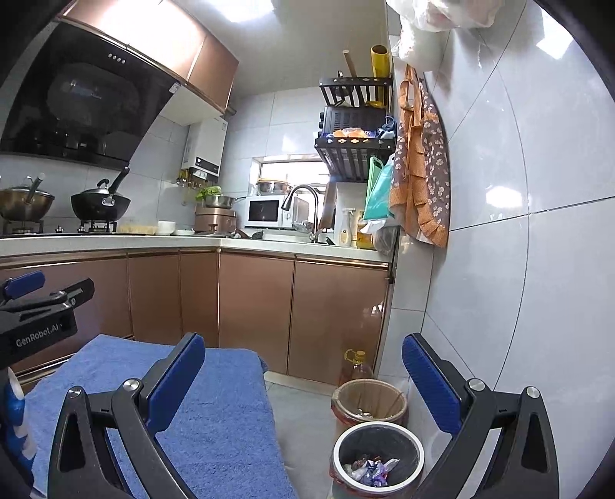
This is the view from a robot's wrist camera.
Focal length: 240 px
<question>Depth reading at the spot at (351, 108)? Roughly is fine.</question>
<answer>107 cm.</answer>
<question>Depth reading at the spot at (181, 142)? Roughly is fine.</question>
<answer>141 cm.</answer>
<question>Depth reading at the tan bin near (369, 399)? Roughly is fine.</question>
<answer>85 cm.</answer>
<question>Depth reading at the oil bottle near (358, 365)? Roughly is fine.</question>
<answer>97 cm.</answer>
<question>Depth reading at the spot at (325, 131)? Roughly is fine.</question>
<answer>111 cm.</answer>
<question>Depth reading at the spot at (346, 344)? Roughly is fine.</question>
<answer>109 cm.</answer>
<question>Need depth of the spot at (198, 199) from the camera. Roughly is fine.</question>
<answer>158 cm.</answer>
